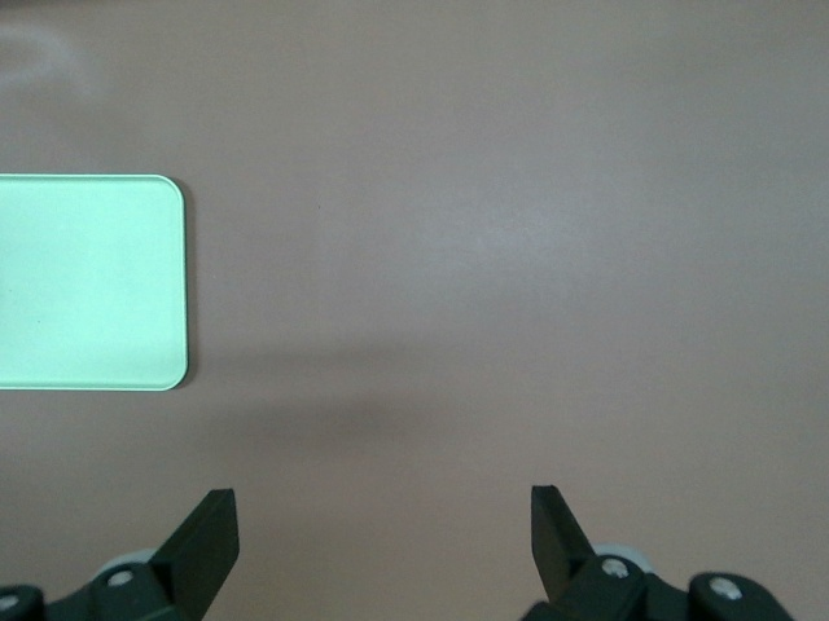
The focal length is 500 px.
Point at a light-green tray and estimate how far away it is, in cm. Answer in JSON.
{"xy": [93, 274], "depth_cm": 61.7}
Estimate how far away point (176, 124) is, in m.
0.61
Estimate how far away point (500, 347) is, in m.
0.62
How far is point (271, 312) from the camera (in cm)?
61.9
